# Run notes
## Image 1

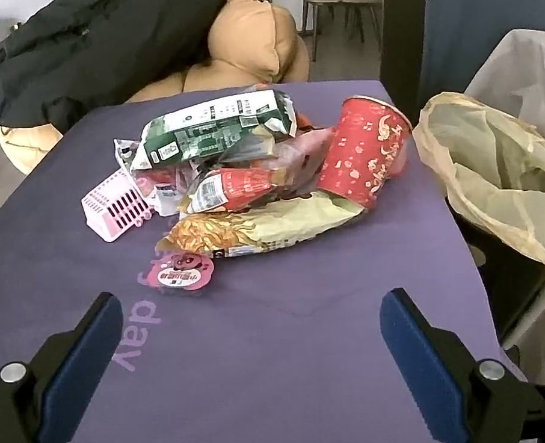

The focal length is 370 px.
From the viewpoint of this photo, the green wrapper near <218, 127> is 33.3 centimeters away.
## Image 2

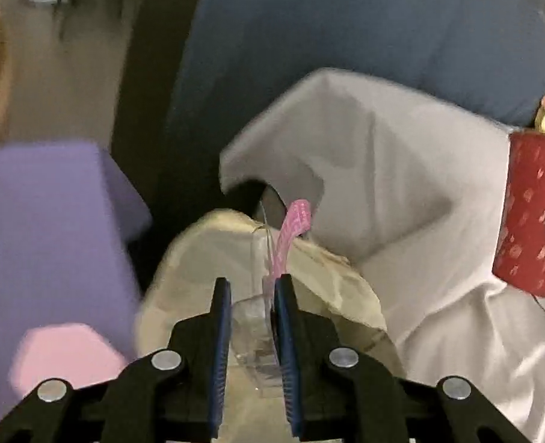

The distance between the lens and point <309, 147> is 44.9 centimeters.
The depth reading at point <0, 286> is 20.7 centimeters.
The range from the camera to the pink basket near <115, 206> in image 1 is 32.9 centimeters.
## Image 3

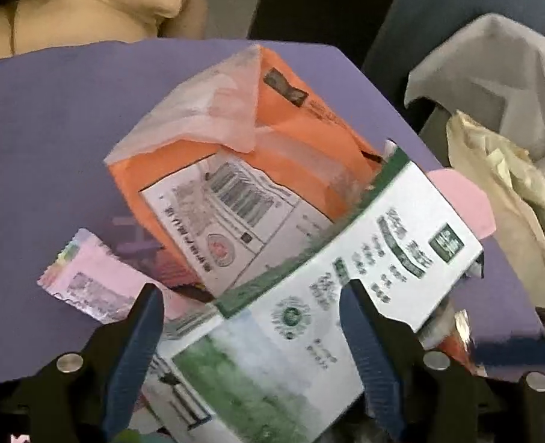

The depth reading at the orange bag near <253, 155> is 17.0 centimeters.
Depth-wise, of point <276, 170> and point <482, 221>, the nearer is point <276, 170>.
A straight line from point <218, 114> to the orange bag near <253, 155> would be 2.5 centimeters long.
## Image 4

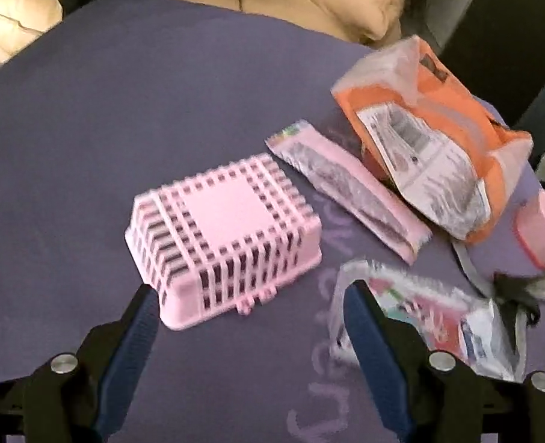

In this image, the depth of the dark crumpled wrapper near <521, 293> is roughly 19.1 centimeters.
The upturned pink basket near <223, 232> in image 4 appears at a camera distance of 14.8 centimeters.
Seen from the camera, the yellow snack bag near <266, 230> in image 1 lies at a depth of 28.2 centimeters.
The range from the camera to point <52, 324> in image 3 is 14.8 centimeters.
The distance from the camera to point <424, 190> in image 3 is 15.7 centimeters.
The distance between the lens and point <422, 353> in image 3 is 7.8 centimeters.
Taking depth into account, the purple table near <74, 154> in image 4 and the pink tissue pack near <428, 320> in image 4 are 22.1 centimeters apart.
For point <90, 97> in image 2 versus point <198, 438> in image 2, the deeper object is point <90, 97> in image 2.
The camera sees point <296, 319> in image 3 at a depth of 12.4 centimeters.
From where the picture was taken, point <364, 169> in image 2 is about 35.6 centimeters away.
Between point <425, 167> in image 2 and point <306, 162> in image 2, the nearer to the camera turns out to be point <425, 167> in image 2.
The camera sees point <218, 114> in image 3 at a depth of 15.9 centimeters.
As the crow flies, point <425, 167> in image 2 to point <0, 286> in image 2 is 35.6 centimeters.
